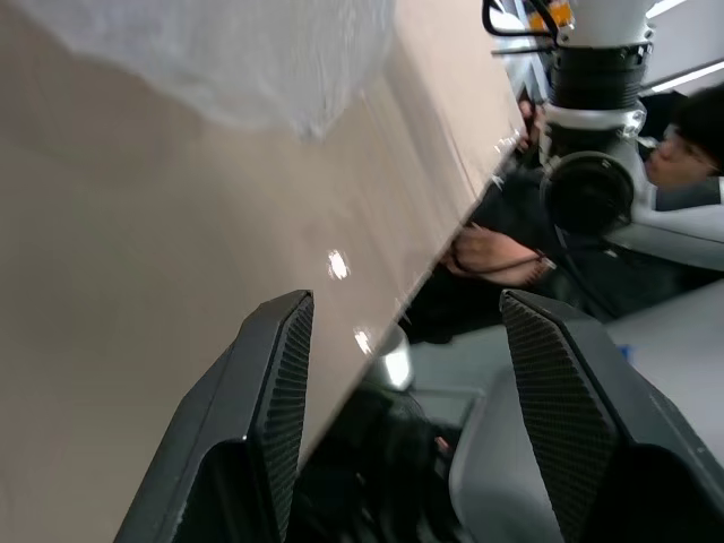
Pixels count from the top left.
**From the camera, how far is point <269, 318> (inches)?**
3.2 inches

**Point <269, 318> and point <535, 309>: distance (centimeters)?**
5.1 centimeters

